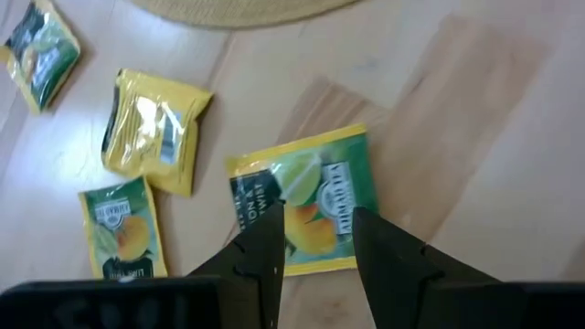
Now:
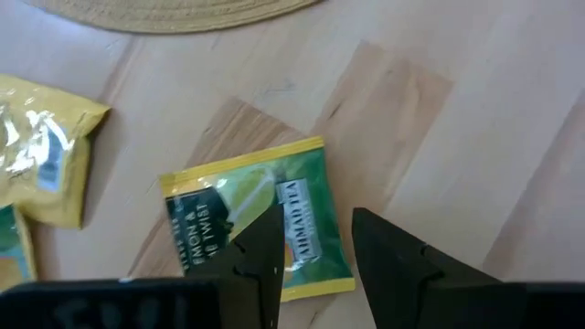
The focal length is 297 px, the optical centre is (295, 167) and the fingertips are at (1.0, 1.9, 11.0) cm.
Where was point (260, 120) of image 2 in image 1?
[345, 97]
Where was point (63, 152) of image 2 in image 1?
[177, 132]
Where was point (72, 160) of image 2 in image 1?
[185, 139]
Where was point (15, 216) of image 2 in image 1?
[144, 184]
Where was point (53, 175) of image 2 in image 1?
[171, 152]
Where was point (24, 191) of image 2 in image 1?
[150, 164]
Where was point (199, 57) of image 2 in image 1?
[289, 43]
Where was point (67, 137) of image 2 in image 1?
[180, 120]
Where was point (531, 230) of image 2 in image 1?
out of view
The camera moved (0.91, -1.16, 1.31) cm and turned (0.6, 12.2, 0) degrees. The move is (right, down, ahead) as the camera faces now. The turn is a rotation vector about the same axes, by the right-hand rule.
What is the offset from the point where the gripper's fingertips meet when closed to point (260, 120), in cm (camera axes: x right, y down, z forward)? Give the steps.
Same point in image 1: (345, 97)
Lens distortion: small
Corrected for the turn = (345, 97) rotated by (-0.6, -12.2, 0) degrees = (281, 101)
Disparity in x = 281 - 260 = 21 px
Pixels from centre = 281 - 295 = -14 px
Depth = (focal length * move right - pixels from centre * move ahead) / disparity = (297 * 0.91 - (-14) * 1.31) / 21 = (270.27 - (-18.34)) / 21 = 288.61 / 21 = 13.7 cm
Right of the camera = (x - centre x) * depth / focal length = (260 - 295) * 13.7 / 297 = -1.6 cm
Down from the camera = (y - centre y) * depth / focal length = (120 - 167) * 13.7 / 297 = -2.2 cm
From the fingertips = (right, down, depth) - fingertips = (-1.6, -2.2, 13.7) - (1.0, 1.9, 11.0) = (-2.6, -4.1, 2.7) cm
Between the fingers? no
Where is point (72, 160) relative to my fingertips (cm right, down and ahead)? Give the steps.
Same point in image 1: (185, 139)
Lens distortion: small
Corrected for the turn = (185, 139) rotated by (-0.6, -12.2, 0) degrees = (106, 139)
Disparity in x = 106 - 72 = 34 px
Pixels from centre = 106 - 295 = -189 px
Depth = (focal length * move right - pixels from centre * move ahead) / disparity = (297 * 0.91 - (-189) * 1.31) / 34 = (270.27 - (-247.59)) / 34 = 517.86 / 34 = 15.2 cm
Right of the camera = (x - centre x) * depth / focal length = (72 - 295) * 15.2 / 297 = -11.4 cm
Down from the camera = (y - centre y) * depth / focal length = (160 - 167) * 15.2 / 297 = -0.4 cm
From the fingertips = (right, down, depth) - fingertips = (-11.4, -0.4, 15.2) - (1.0, 1.9, 11.0) = (-12.4, -2.3, 4.2) cm
Between the fingers? no
